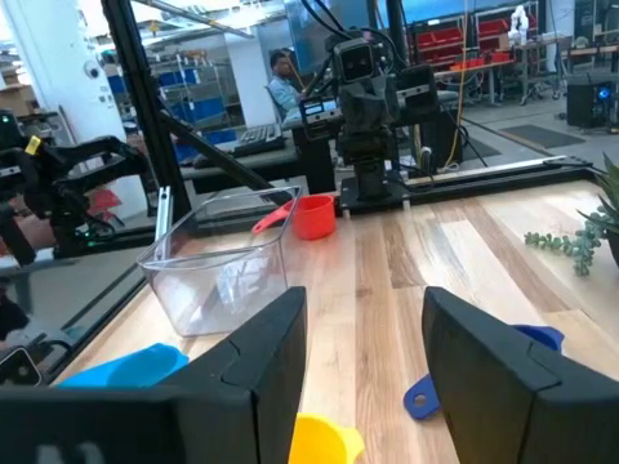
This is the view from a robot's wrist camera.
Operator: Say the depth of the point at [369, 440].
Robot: 0.294 m.
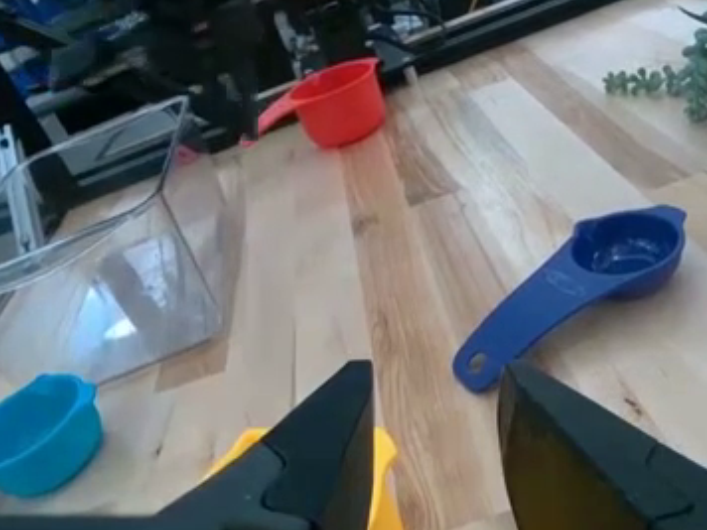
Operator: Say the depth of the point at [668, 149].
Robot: 0.405 m.
